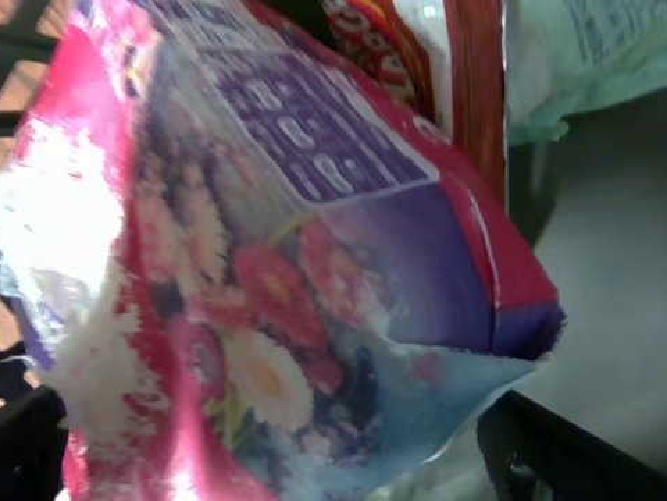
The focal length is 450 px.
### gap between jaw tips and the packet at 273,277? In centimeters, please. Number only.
4.4

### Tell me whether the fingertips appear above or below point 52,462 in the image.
above

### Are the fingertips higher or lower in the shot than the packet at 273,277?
lower

